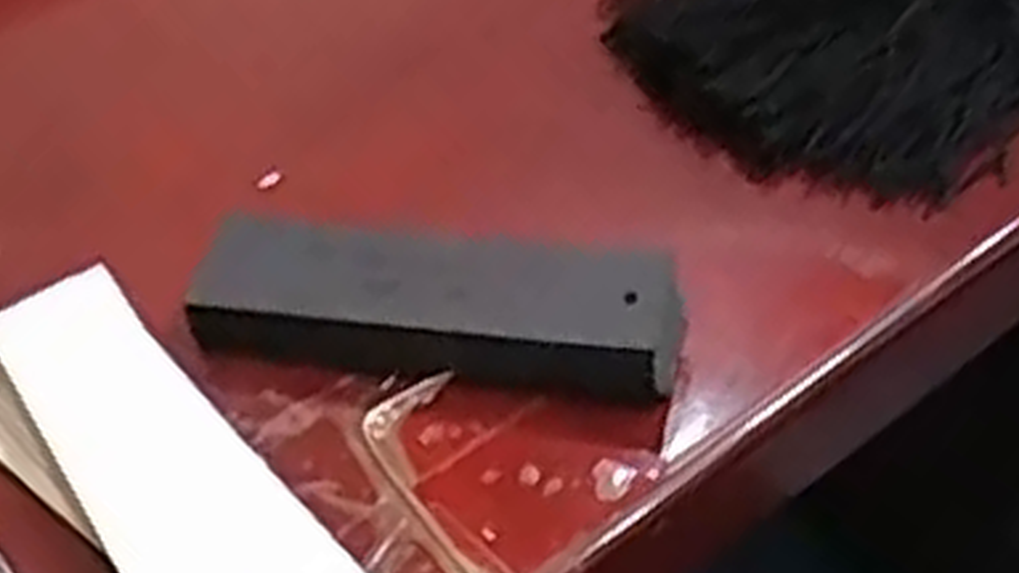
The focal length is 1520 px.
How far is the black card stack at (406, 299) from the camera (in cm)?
40.0
